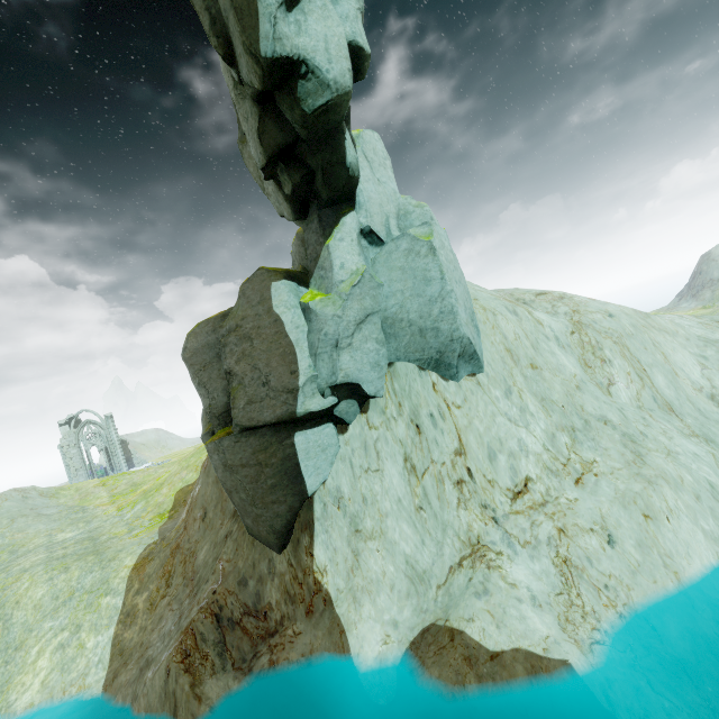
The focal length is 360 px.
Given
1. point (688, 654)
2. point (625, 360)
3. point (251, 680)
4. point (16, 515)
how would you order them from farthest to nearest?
point (16, 515) → point (625, 360) → point (251, 680) → point (688, 654)

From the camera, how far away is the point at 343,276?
1373cm

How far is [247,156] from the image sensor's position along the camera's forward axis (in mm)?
15602

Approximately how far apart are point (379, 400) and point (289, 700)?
1050cm

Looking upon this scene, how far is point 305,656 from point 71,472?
5482 cm

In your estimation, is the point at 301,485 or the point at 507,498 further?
the point at 301,485

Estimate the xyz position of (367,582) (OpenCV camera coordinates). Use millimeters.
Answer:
(308, 8142, 13125)

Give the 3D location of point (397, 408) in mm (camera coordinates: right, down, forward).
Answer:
(1536, 1994, 14672)

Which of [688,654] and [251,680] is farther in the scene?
[251,680]

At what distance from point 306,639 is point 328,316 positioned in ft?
38.7

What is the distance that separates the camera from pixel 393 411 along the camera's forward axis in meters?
14.7

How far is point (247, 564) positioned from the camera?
14656 millimetres

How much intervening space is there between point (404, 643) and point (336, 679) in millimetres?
2576

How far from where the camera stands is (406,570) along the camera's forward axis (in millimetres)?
13102

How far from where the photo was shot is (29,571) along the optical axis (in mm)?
20703

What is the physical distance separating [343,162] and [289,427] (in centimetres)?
1038

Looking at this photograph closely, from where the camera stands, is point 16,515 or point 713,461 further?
point 16,515

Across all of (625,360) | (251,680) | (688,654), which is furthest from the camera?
(625,360)

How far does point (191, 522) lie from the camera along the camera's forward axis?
18562 millimetres

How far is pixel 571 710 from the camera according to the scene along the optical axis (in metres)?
9.02

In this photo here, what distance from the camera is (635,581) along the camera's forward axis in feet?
36.0

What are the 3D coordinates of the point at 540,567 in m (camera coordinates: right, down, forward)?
(5.80, 6.66, 11.49)

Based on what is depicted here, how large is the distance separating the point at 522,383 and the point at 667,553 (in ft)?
22.5
